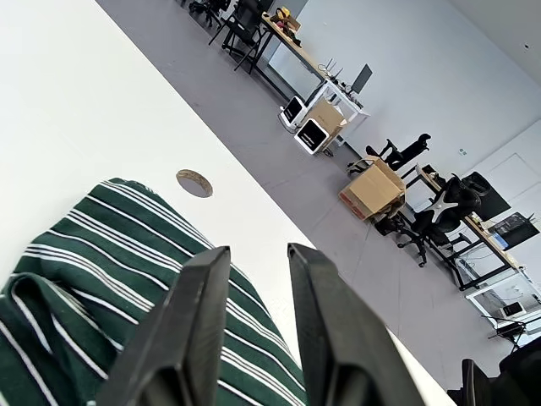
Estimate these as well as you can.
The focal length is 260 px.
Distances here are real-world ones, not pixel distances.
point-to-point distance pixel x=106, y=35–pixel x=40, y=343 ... 52.8 cm
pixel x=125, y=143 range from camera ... 32.7 cm
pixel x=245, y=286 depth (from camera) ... 27.0 cm
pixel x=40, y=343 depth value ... 14.8 cm
